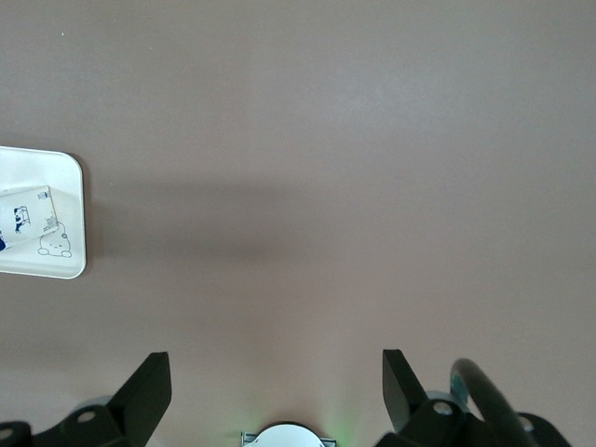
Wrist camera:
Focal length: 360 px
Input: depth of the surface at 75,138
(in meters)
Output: 0.577
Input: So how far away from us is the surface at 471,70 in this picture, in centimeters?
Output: 52.9
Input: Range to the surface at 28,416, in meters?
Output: 0.714
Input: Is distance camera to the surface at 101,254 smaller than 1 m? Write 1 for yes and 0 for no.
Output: 1
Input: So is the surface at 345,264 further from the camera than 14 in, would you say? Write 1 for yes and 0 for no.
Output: 1
